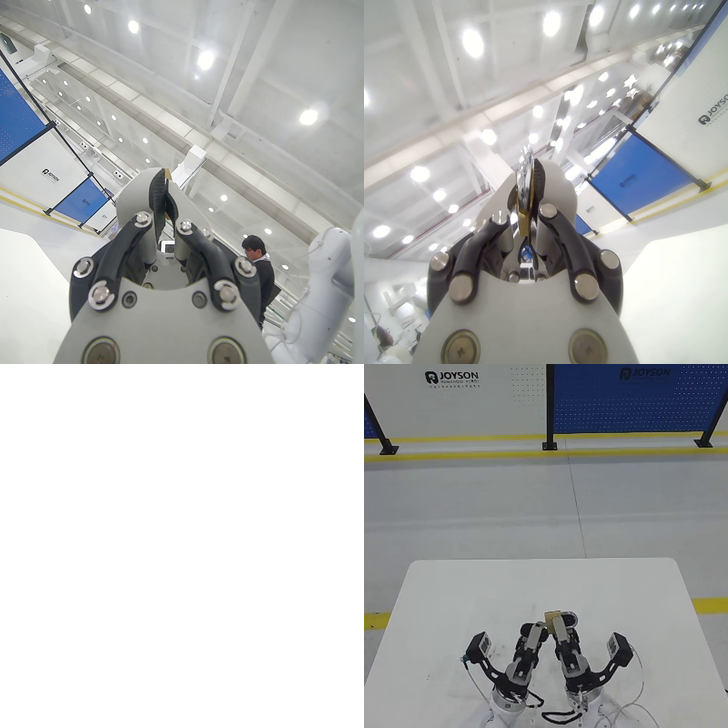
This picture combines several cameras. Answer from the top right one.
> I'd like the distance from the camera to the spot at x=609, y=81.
5090 mm
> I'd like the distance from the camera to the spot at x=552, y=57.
3622 mm
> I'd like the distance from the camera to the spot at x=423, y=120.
2830 mm
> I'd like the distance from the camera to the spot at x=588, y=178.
3313 mm
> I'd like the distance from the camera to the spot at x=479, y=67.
2774 mm
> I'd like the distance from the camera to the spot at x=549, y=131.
5471 mm
